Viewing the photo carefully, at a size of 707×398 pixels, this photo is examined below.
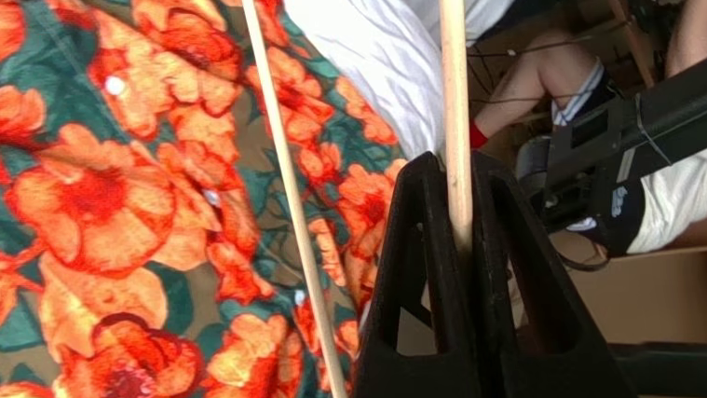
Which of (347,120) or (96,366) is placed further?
(347,120)

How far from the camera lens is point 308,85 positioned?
590 millimetres

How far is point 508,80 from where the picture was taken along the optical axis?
66.51 inches

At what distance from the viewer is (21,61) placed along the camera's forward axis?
0.391 metres

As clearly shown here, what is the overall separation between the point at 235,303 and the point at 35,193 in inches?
6.09

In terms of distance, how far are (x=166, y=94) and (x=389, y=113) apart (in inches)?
11.53

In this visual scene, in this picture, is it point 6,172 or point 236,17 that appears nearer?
point 6,172

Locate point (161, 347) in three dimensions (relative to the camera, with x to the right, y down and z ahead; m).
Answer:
(-0.126, 0.098, 0.406)

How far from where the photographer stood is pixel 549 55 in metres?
1.610

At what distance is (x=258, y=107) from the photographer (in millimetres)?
527

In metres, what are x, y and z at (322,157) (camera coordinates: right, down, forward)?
(-0.029, -0.039, 0.585)

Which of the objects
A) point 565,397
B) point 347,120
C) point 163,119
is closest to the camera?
point 565,397

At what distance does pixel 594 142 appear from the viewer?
562 millimetres

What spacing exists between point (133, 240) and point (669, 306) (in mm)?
1491

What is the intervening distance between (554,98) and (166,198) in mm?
1398

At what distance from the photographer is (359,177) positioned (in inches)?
24.19

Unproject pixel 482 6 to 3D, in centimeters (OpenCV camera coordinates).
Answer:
(29.3, -43.4, 133.7)

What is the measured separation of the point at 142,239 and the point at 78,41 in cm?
13.6

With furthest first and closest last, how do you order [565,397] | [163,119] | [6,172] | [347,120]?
1. [347,120]
2. [163,119]
3. [6,172]
4. [565,397]

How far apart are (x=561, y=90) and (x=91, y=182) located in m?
1.435

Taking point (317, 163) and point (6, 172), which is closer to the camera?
point (6, 172)

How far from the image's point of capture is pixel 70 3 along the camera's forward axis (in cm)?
40.4

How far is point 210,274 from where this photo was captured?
1.467 feet
